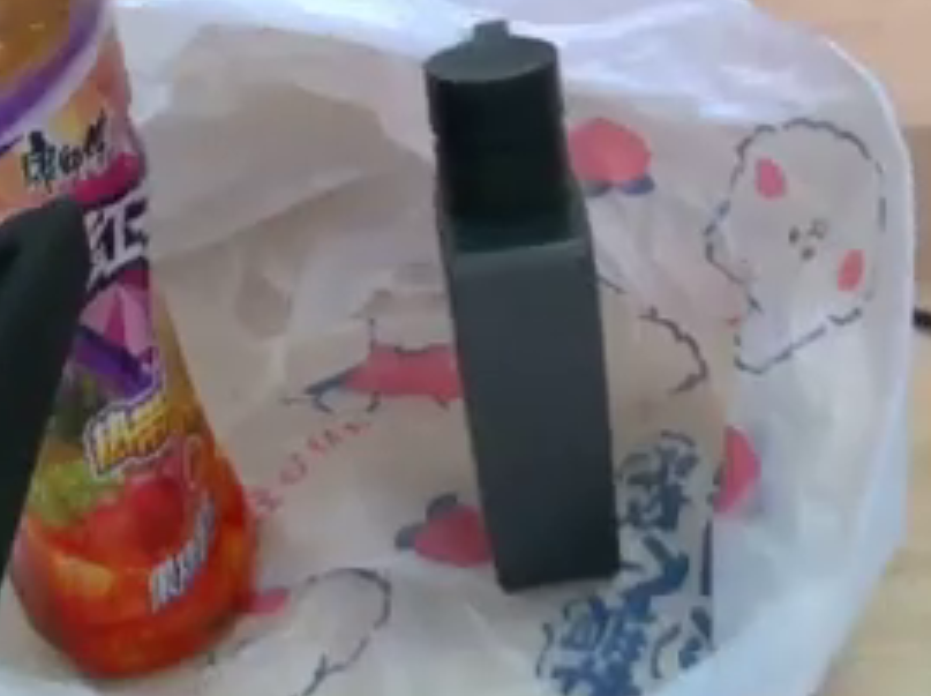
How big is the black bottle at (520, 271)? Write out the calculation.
Real span ≈ 14.2 cm
Edge pixels: (485, 25), (564, 580)
Span in the image = sqrt((564 - 485)^2 + (580 - 25)^2) = 561 px
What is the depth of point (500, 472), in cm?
27.9
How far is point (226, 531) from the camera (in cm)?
29.0
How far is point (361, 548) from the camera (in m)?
0.309
